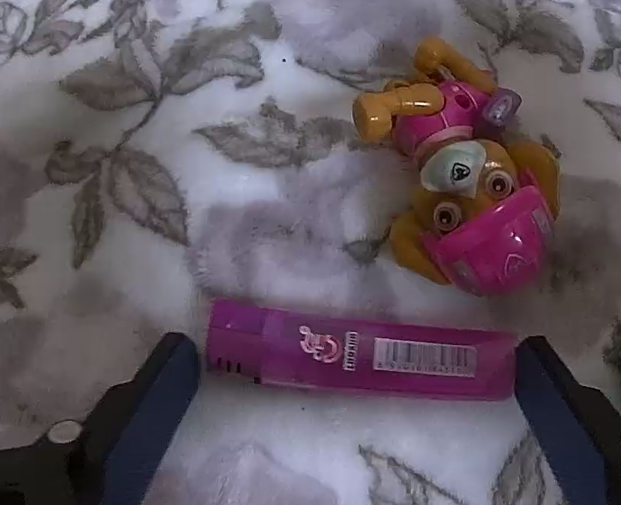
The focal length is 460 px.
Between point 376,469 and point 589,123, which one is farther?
point 589,123

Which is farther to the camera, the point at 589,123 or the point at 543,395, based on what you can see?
the point at 589,123

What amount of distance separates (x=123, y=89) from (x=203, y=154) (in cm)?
3.9

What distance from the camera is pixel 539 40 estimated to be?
5.87 inches

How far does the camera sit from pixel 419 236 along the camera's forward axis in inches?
4.42

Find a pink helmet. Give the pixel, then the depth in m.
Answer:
(496,247), 0.096 m

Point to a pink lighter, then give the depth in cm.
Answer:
(362, 358), 10.8 cm

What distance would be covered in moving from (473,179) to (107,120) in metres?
0.118

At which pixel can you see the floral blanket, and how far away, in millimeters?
[119,134], 140 millimeters

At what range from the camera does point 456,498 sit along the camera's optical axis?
0.106 meters

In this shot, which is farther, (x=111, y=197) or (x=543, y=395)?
(x=111, y=197)

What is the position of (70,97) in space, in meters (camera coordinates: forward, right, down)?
(0.134, -0.082, -0.050)

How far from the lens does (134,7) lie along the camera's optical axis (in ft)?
0.528

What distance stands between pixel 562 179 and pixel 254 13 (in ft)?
0.384

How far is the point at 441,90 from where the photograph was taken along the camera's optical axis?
11.8cm

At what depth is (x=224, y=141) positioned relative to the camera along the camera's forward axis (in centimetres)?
13.8

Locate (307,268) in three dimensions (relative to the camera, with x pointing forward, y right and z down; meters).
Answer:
(0.126, -0.001, 0.004)

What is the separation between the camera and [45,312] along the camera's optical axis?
124 millimetres

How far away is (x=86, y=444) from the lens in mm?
73

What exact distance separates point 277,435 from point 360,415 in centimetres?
2.2
